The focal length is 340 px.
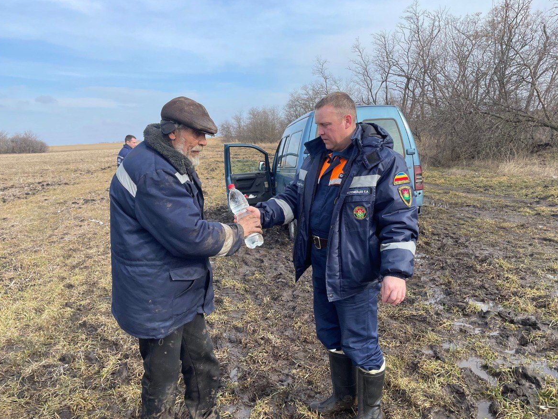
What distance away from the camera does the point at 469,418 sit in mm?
2189

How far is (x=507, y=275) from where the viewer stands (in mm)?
4090

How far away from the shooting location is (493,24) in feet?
50.5

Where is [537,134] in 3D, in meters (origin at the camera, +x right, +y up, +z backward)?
(11.07, 3.22, -14.66)

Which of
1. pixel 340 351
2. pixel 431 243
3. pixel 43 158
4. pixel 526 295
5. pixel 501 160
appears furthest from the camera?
pixel 43 158

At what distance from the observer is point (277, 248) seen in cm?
597

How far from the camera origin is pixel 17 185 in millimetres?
14842

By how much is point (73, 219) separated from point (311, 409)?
8261mm

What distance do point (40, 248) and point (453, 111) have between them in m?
16.9

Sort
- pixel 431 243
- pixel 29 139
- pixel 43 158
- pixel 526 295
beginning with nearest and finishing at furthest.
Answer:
pixel 526 295 → pixel 431 243 → pixel 43 158 → pixel 29 139

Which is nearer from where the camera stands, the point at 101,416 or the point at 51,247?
the point at 101,416

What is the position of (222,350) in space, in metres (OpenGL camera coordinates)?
(-0.51, -1.27, -3.07)

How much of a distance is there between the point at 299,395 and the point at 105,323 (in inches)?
87.3

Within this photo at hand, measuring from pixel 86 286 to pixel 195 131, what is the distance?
147 inches

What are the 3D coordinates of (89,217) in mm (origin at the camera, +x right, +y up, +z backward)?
(-4779, -204, -8623)

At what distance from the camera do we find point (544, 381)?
2419 millimetres

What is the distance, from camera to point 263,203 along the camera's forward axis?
8.01 ft

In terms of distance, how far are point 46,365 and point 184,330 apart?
1819 mm

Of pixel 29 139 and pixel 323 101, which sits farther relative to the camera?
pixel 29 139

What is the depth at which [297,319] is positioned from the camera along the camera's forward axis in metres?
3.55

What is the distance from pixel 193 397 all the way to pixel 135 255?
1.04 metres

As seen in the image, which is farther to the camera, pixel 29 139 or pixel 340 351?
pixel 29 139

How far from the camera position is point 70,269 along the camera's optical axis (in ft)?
17.0
